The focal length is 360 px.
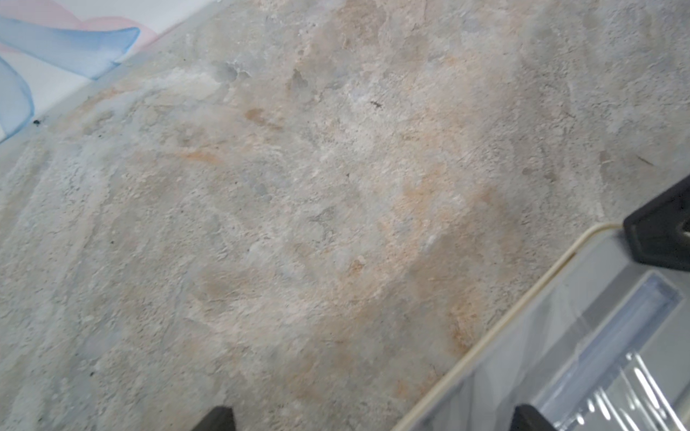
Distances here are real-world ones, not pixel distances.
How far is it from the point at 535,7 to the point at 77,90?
1.152ft

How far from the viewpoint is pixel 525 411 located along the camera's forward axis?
0.281 ft

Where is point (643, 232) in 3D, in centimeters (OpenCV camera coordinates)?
(9.7, 0.5, 10.9)

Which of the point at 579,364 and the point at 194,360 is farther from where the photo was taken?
the point at 194,360

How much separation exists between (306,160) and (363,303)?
91 millimetres

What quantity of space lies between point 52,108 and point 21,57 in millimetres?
34

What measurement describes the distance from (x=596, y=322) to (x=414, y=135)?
0.470 feet

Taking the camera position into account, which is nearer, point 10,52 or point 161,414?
point 161,414

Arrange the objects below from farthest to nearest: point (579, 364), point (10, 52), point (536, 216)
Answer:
point (10, 52) > point (536, 216) > point (579, 364)

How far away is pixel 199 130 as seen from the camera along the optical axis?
246 mm

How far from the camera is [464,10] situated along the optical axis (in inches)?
10.36

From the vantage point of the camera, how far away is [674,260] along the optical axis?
0.341 ft

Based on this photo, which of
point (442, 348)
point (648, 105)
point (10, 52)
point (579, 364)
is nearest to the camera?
point (579, 364)

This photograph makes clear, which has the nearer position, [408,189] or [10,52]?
[408,189]

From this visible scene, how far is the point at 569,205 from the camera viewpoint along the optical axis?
7.40 inches

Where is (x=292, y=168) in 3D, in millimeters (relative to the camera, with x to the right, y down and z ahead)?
(-31, -26, 223)

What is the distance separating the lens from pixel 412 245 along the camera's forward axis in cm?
19.2

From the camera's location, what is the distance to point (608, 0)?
0.249m

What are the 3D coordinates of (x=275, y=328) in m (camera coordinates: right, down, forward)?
(-0.033, 0.052, 0.184)

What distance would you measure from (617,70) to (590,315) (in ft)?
0.634

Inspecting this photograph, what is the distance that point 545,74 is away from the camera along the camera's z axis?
0.228 m

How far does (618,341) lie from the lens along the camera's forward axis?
0.102m

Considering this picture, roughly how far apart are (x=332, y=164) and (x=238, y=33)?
0.456 ft
